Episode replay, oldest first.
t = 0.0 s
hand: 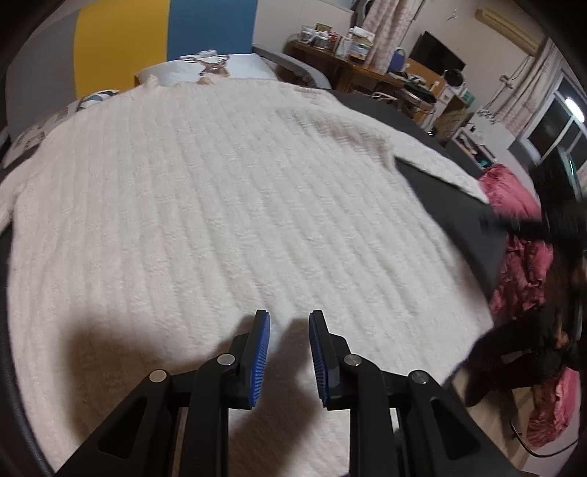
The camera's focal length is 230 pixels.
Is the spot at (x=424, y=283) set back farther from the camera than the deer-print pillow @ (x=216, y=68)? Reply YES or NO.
NO
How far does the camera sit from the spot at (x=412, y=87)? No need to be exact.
approximately 108 cm
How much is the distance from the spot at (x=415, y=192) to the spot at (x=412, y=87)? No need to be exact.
approximately 154 cm
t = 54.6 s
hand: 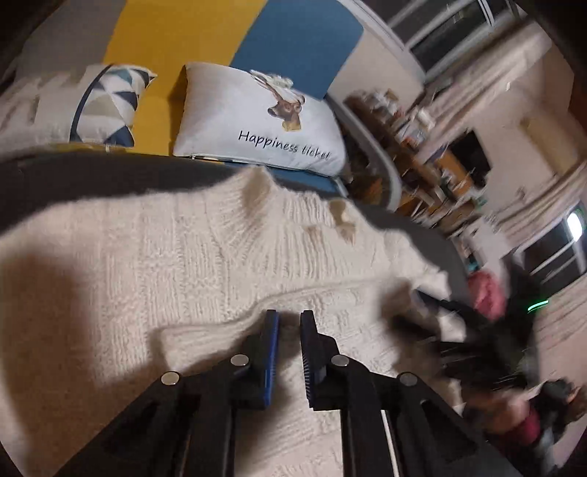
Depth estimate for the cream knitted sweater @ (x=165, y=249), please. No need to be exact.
approximately 10 cm
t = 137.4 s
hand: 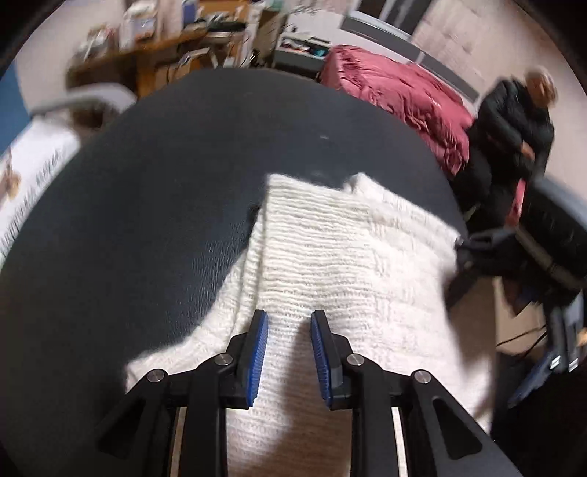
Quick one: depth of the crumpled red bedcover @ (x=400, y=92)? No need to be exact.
approximately 57 cm
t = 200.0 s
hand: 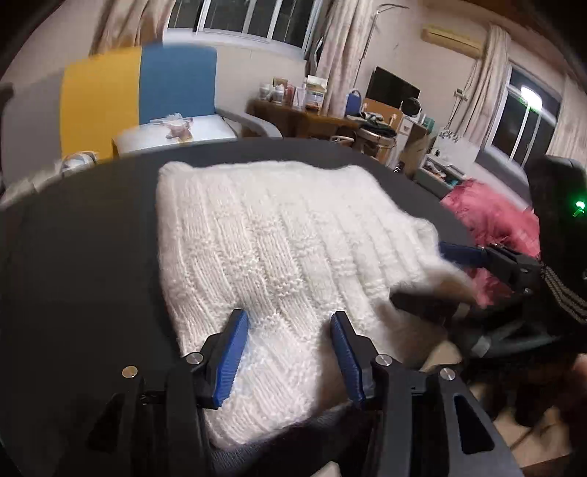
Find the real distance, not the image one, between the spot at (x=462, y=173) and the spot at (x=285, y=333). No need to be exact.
approximately 279 cm
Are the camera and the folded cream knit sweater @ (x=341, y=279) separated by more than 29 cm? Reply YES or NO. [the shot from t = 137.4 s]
NO
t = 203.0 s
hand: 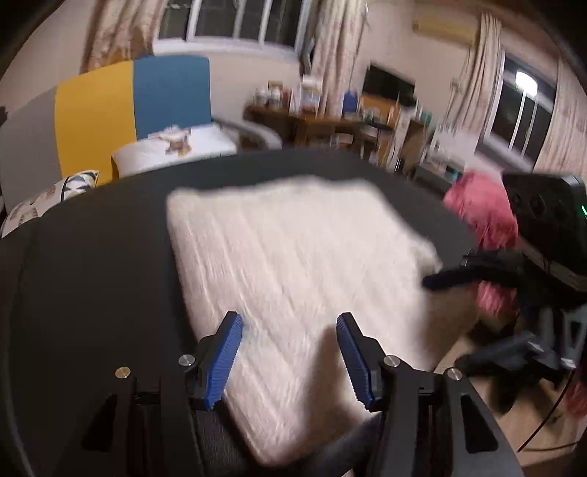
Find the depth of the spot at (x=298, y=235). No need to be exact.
approximately 19 cm
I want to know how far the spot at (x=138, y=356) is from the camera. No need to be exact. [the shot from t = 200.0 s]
approximately 11 cm
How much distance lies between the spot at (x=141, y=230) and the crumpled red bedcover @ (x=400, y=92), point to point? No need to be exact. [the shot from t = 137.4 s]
approximately 87 cm
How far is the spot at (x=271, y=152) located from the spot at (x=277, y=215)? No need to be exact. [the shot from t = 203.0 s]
approximately 39 cm
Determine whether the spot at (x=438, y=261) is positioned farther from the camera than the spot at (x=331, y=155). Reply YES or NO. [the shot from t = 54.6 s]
NO
